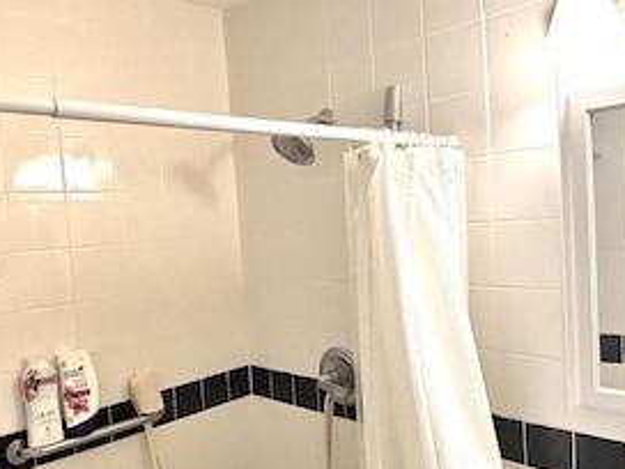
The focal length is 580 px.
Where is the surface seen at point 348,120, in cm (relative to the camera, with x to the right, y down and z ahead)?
(9, -30, 157)

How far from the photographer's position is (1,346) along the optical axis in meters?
1.34

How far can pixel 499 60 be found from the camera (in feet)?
4.16

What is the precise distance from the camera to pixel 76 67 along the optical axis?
1518mm

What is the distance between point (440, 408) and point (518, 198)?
1.53 ft

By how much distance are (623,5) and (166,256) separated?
1228 mm

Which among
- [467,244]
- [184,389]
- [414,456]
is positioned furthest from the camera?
[184,389]

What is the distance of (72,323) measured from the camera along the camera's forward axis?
57.6 inches

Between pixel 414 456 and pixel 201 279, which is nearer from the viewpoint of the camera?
pixel 414 456

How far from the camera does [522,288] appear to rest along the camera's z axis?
125cm

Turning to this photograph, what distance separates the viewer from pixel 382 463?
114cm

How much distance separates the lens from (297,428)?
173cm

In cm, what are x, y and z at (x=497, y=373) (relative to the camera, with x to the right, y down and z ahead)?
(41, 31, 131)

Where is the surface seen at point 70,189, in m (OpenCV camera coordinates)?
(-0.63, -0.11, 1.48)

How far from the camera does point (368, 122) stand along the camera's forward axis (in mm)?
1522

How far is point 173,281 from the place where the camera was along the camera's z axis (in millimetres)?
1678

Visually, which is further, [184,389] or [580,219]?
[184,389]

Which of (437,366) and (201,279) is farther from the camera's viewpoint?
(201,279)

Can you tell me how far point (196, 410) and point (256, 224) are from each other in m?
0.59

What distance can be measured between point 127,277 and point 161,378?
31cm

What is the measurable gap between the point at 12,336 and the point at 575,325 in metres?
1.26

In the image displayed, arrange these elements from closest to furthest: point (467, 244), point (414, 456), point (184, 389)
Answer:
point (414, 456)
point (467, 244)
point (184, 389)

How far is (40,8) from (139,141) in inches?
15.6
